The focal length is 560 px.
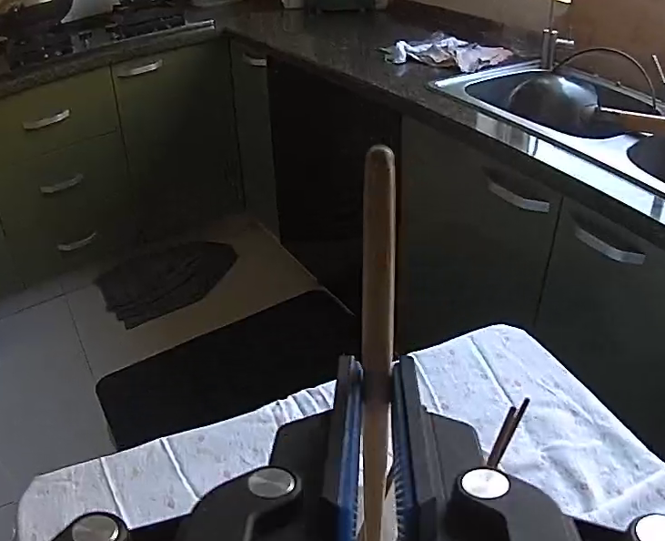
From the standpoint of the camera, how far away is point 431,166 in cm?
107.5

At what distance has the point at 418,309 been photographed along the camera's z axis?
1317 millimetres

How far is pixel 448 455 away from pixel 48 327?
192.8cm

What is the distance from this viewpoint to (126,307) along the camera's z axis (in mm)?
1816

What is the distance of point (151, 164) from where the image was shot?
5.931 feet

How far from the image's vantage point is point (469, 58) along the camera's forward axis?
120.2 cm

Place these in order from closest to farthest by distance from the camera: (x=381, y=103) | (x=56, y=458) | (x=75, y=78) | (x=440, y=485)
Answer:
(x=440, y=485), (x=381, y=103), (x=56, y=458), (x=75, y=78)

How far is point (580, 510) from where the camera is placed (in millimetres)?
441

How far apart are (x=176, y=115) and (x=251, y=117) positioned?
0.26 meters

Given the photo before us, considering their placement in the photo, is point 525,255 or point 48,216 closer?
point 525,255

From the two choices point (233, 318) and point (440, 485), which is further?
point (233, 318)

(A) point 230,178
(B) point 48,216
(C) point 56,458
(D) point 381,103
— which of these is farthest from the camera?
(A) point 230,178

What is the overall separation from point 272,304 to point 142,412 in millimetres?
562

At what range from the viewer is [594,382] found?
2.909 feet

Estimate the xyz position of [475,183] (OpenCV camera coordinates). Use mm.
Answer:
(257, -156, 980)

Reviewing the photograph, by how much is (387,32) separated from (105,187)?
1.03 meters

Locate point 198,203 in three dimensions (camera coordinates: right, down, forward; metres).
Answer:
(-0.490, -0.240, 2.002)

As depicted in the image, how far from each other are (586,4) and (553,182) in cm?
67.4

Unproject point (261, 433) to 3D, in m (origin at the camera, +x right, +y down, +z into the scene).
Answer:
(-0.072, 0.161, 0.539)

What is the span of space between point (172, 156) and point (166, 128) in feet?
0.34

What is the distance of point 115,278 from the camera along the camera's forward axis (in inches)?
76.11

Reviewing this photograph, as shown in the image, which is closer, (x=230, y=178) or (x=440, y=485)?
(x=440, y=485)

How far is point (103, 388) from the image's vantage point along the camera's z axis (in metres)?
1.53
